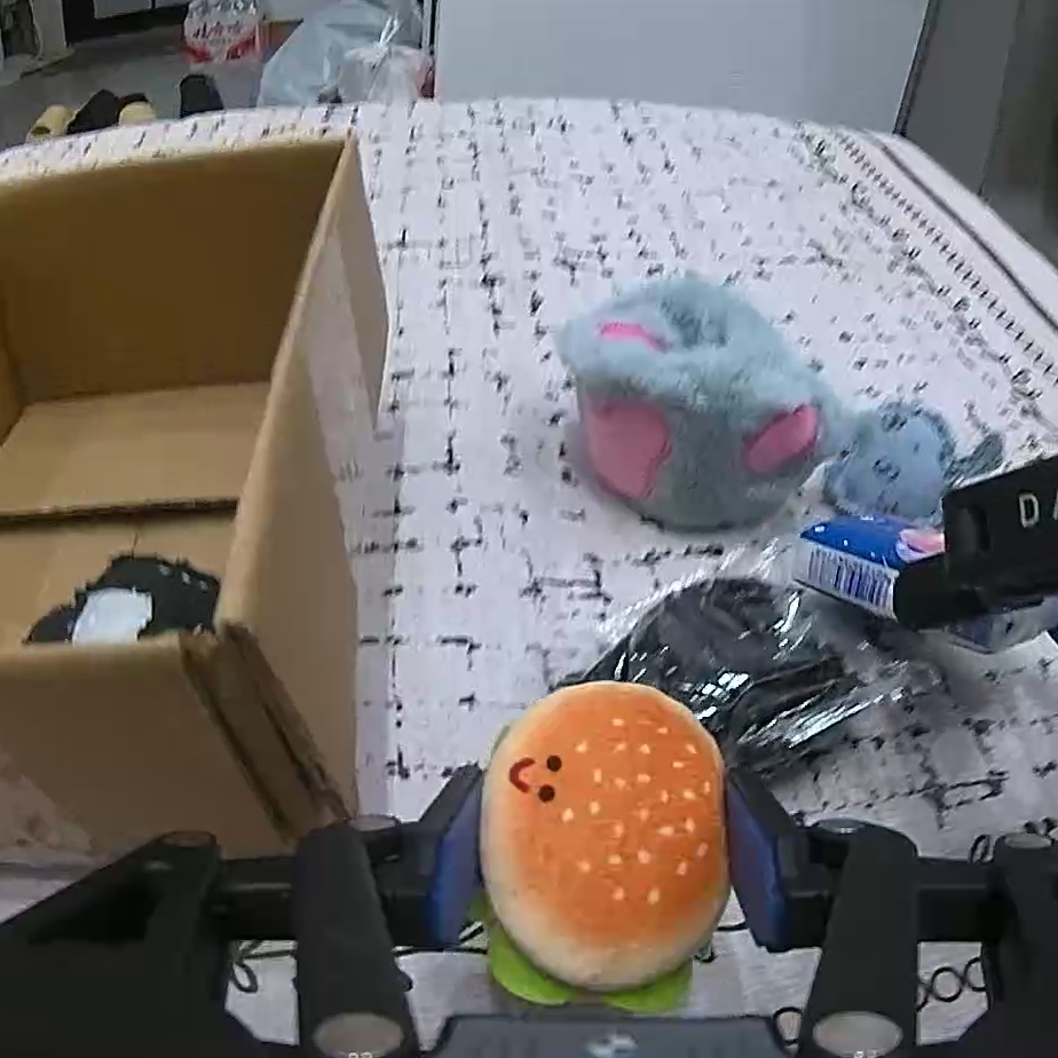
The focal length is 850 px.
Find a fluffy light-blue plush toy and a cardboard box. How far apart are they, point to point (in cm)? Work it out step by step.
Fluffy light-blue plush toy: pixel (705, 420), depth ≈ 26.1 cm
Cardboard box: pixel (113, 358), depth ≈ 27.5 cm
Offset across the image ≈ 22.0 cm
Depth offset = 27.5 - 26.1 = 1.4 cm
Distance = √(offset across the image² + depth offset²) = √(22.0² + 1.4²) = 22.0 cm
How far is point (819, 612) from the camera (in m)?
0.238
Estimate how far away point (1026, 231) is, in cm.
63.9
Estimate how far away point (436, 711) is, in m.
0.226
